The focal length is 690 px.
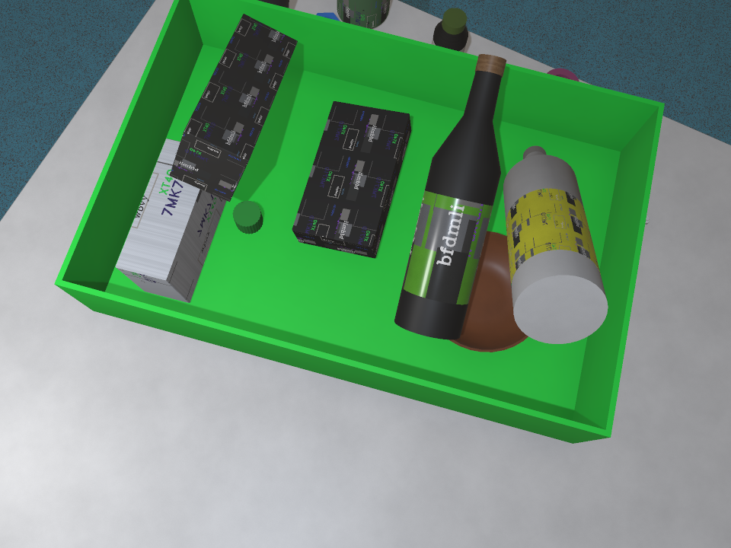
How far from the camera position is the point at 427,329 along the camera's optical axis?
74.0cm

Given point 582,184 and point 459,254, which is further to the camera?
point 582,184

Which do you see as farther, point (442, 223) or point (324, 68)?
point (324, 68)

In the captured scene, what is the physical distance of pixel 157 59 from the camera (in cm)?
82.0

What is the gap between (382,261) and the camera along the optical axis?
0.873 meters

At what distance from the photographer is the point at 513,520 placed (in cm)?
79.2

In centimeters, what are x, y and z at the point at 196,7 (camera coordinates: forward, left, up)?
(87.6, 21.4, 33.8)

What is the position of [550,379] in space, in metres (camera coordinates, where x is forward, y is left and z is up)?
(0.837, -0.225, -0.128)

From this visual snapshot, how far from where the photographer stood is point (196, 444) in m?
0.804

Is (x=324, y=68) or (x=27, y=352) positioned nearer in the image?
(x=27, y=352)

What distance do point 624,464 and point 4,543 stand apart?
710 millimetres

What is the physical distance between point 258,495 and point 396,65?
1.809 feet

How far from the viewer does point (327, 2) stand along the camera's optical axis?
98.5 centimetres

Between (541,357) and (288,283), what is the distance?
1.059ft

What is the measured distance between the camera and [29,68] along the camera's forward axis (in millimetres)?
1923

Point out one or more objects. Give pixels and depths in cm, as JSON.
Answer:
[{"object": "box", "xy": [352, 179], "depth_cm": 85.1}, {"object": "bottle", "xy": [550, 252], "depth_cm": 67.0}]

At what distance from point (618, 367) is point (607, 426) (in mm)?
63

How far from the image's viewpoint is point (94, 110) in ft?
3.029
